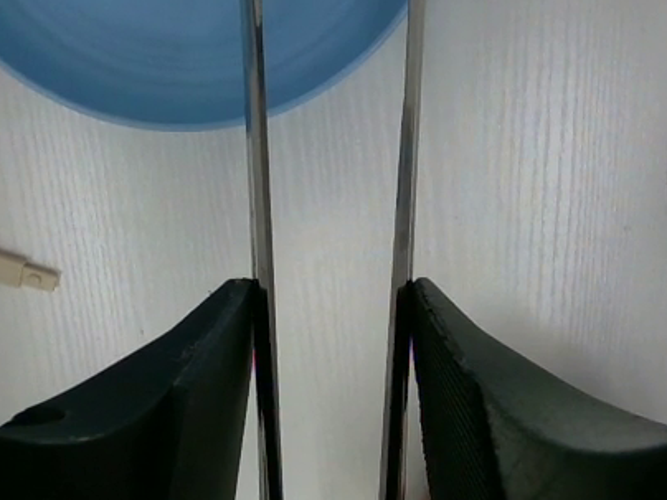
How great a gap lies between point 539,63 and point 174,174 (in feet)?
0.515

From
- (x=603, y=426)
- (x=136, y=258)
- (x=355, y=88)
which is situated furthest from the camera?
(x=136, y=258)

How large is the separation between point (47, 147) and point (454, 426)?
0.756 feet

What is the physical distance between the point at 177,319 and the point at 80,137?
0.090m

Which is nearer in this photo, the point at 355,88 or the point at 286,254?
the point at 355,88

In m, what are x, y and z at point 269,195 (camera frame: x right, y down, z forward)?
(-0.027, -0.023, 0.274)

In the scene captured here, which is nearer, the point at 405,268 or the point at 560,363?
the point at 405,268

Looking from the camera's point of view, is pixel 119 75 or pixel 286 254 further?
pixel 286 254

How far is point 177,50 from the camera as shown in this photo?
246 millimetres

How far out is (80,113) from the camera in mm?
259

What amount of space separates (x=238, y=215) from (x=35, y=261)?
0.304 ft

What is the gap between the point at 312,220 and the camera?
27.9cm

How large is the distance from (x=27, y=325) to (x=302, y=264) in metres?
0.129

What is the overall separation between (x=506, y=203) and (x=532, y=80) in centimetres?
5.3

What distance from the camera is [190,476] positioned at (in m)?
0.083

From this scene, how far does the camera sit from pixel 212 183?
27.2cm

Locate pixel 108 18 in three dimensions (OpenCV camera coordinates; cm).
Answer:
(-8.7, -8.9, 24.1)

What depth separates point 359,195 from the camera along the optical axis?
27.5cm

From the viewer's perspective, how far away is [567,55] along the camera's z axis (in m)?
0.257

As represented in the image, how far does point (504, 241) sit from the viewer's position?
0.285 metres

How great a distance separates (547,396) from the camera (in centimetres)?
8.4

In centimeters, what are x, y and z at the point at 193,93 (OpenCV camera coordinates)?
(-5.4, -6.1, 24.5)

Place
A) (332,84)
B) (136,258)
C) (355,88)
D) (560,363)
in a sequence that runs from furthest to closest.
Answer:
(560,363)
(136,258)
(355,88)
(332,84)
